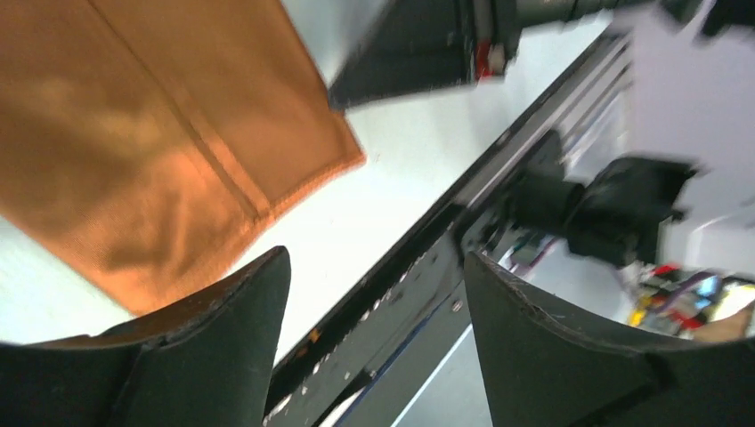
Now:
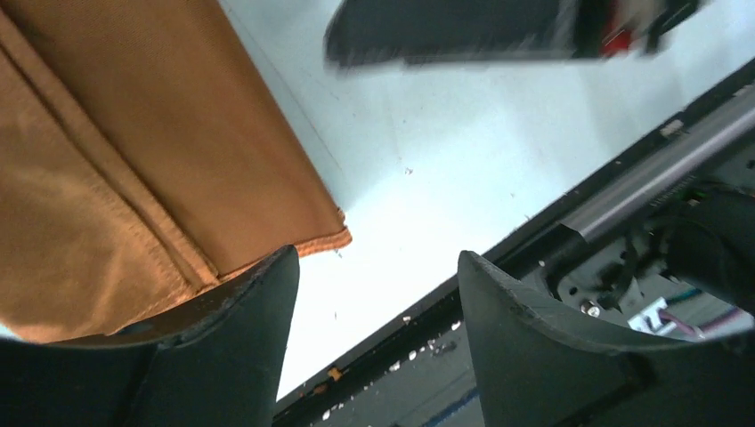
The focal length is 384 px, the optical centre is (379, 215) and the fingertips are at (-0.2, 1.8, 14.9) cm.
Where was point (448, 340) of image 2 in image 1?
[398, 290]
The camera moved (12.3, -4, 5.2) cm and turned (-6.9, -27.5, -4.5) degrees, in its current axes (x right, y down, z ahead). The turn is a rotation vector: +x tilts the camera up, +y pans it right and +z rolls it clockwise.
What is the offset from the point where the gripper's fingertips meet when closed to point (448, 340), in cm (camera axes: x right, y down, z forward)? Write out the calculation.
In image 1: (398, 290)
Lens distortion: small
Without the rotation = (398, 290) rotated by (6.9, 27.5, 4.5) degrees = (596, 259)
Shift in x = 596 − 448 = 148 px
Pixels from centre = 596 − 379 = 217 px
Depth = (focal length × move right − pixels from centre × move ahead) ÷ shift = (384 × 12.3 − 217 × 5.2) ÷ 148 = (4723.2 − 1128.4) ÷ 148 = 3594.8 ÷ 148 = 24.3 cm
Right of the camera = (x − centre x) × depth ÷ focal length = (448 − 379) × 24.3 ÷ 384 = 4.4 cm
Down from the camera = (y − centre y) × depth ÷ focal length = (340 − 215) × 24.3 ÷ 384 = 7.9 cm
From the fingertips = (right, down, depth) − fingertips = (4.4, 7.9, 24.3) − (-0.2, 1.8, 14.9) = (4.6, 6.1, 9.4) cm
Between the fingers? no
